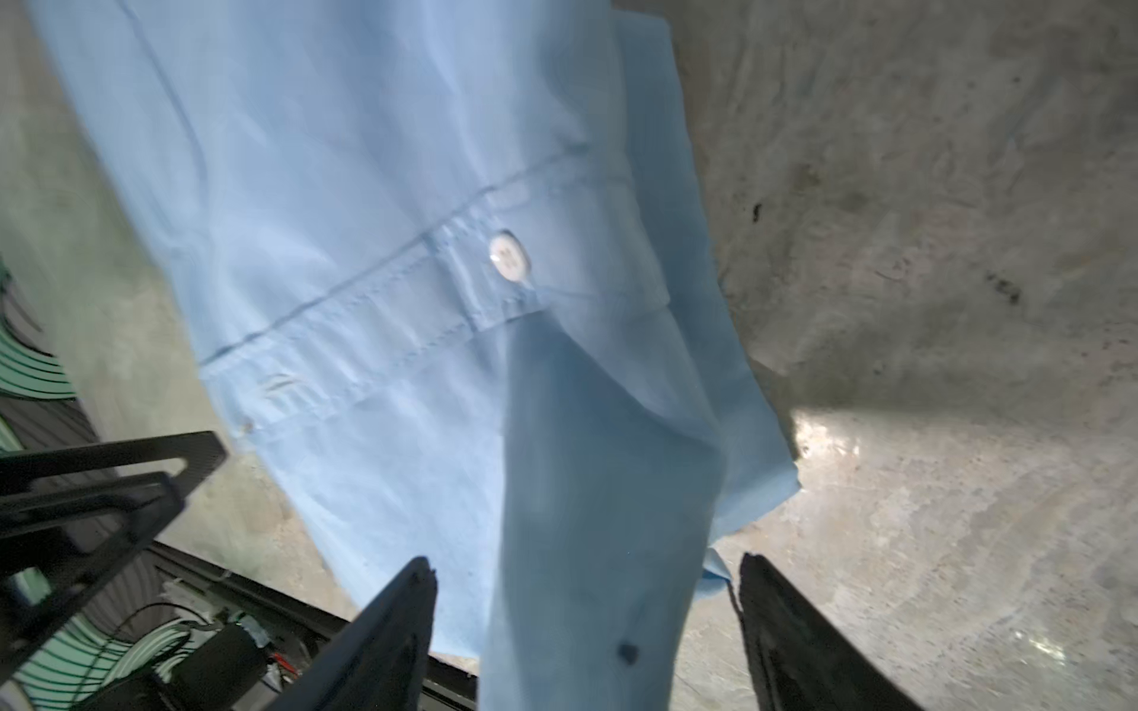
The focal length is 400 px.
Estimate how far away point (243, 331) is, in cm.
12.6
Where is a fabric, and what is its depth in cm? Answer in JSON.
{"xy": [476, 396], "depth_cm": 11.9}
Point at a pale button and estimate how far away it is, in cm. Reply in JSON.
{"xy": [507, 255], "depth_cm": 9.9}
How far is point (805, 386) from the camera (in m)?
0.122
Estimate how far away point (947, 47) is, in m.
0.088
